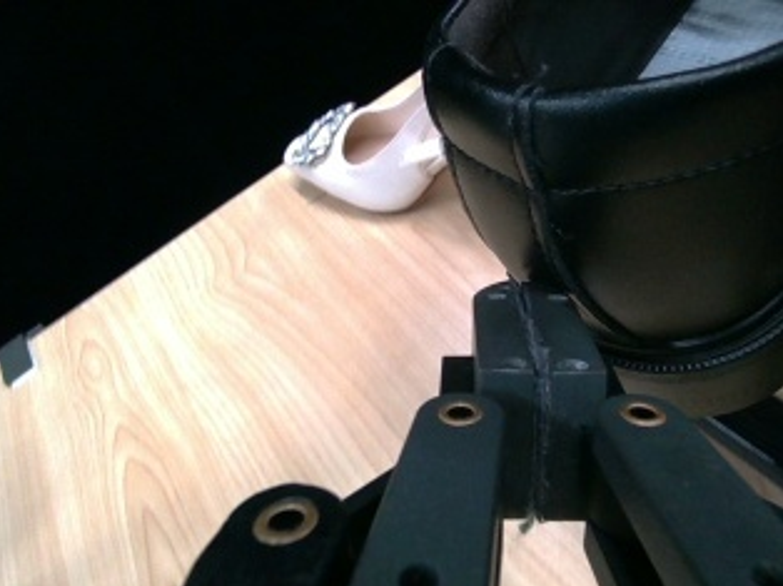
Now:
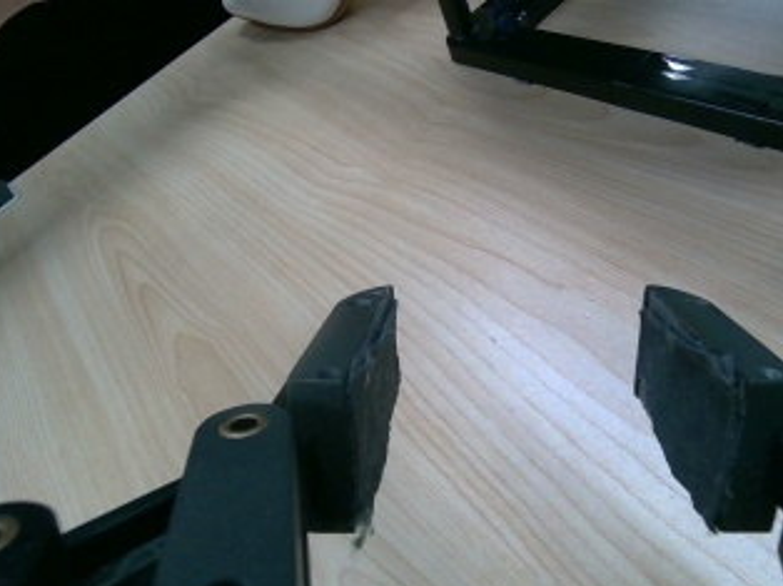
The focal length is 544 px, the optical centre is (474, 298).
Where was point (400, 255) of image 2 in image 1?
out of view
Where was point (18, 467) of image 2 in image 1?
out of view
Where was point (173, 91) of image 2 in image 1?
[219, 254]
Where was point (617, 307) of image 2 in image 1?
out of view
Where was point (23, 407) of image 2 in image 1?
out of view
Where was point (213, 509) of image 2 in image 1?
on the gripper
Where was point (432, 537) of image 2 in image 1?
out of view
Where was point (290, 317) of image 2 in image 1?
out of view
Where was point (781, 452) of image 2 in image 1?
on the gripper
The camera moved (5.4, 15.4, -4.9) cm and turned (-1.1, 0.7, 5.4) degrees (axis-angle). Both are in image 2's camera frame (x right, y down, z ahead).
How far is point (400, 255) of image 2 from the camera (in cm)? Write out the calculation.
Same point in image 1: out of view, so can't triangulate
Estimated depth ≈ 25.7 cm
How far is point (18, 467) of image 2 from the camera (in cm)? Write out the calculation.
Same point in image 1: out of view, so can't triangulate
Estimated depth ≈ 25.8 cm
